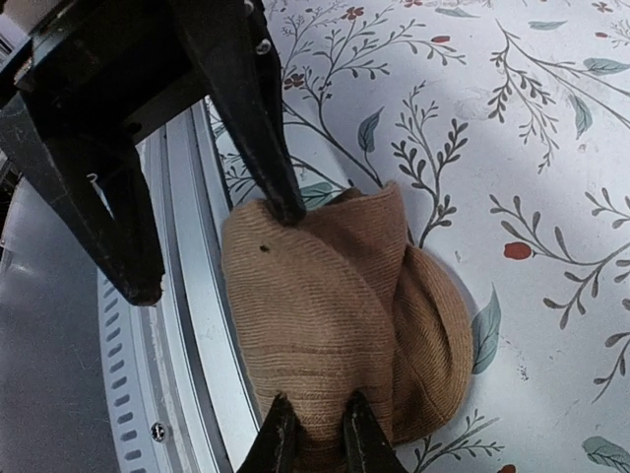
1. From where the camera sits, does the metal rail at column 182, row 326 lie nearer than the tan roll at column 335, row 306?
No
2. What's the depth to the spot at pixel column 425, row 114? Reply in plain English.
Looks like 15cm.
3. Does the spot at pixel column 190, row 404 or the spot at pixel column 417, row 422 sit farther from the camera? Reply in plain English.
I'd go with the spot at pixel column 190, row 404.
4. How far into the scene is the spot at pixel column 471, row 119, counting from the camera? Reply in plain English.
Looks like 14cm.
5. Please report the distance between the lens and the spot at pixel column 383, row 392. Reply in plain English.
The camera is 9cm from the spot at pixel column 383, row 392.
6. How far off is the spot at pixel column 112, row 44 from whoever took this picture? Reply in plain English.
Approximately 8cm.
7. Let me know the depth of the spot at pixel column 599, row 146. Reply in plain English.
Its depth is about 10cm.
